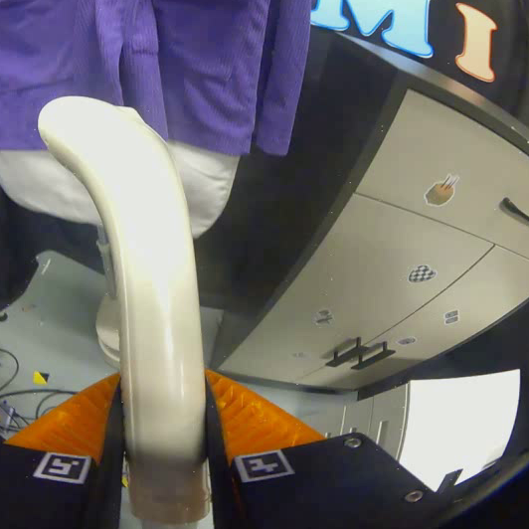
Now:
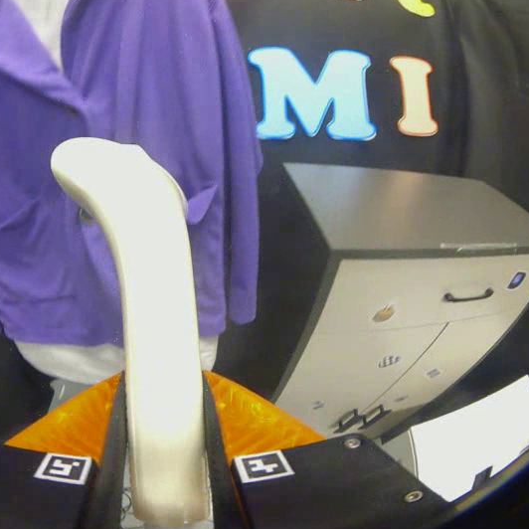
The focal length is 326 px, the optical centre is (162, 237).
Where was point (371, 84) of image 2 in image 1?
[434, 14]
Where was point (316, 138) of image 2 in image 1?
[370, 39]
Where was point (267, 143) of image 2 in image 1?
[320, 31]
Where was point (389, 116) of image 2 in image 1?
[448, 47]
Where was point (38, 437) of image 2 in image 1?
on the gripper
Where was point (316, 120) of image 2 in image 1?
[372, 23]
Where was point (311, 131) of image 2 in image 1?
[366, 31]
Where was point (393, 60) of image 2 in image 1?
[459, 4]
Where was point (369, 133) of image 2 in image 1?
[426, 52]
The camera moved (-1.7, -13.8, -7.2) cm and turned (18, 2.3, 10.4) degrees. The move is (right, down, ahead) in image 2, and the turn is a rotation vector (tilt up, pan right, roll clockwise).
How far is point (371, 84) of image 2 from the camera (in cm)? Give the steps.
Same point in image 1: (434, 14)
Lens distortion: too large to triangulate
Depth by eye ≈ 67.9 cm
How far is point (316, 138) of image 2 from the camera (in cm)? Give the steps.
Same point in image 1: (370, 39)
Lens distortion: too large to triangulate
Depth by eye ≈ 78.2 cm
